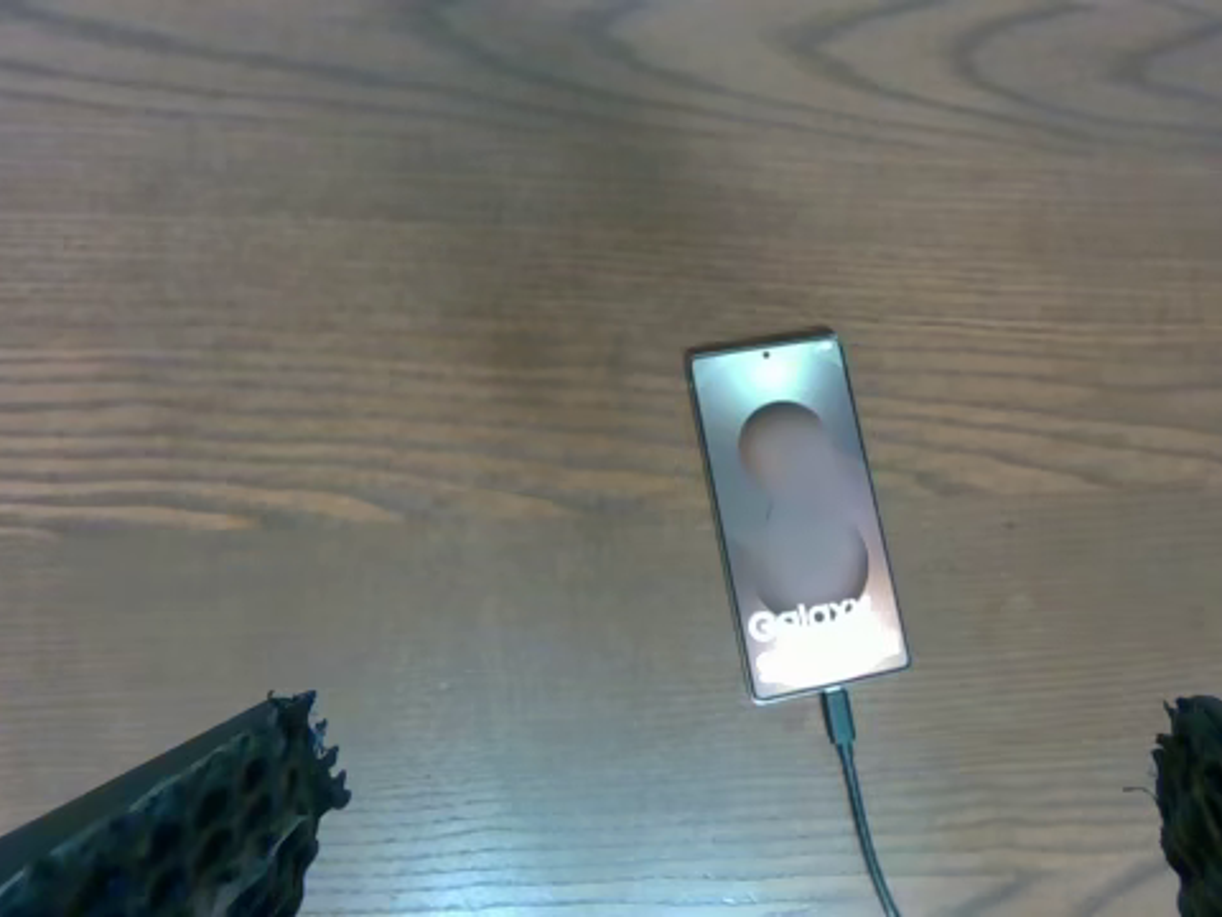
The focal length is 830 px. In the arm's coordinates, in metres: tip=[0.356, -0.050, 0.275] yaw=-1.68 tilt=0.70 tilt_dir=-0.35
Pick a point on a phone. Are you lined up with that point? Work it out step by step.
Phone: at (775, 406)
Spot straight below the gripper: (591, 670)
Gap right in the image ≈ 0.079 m
Gap up in the image ≈ 0.121 m
Image right, in the arm's axes = (cos(yaw), sin(yaw)) = (cos(-1.68), sin(-1.68)) = (-0.109, -0.994)
Image up, in the arm's axes = (-sin(yaw), cos(yaw)) = (0.994, -0.109)
Move = gap right × image right + gap up × image up = 0.079 × (-0.109, -0.994) + 0.121 × (0.994, -0.109) = (0.112, -0.092) m
New position = tip + move = (0.356, -0.050) + (0.112, -0.092) = (0.468, -0.142) m
Length of the move = √(0.112² + (-0.092)²) = 0.145 m
Lined up (within 0.02 m)? 0.145 ≥ 0.02, so no
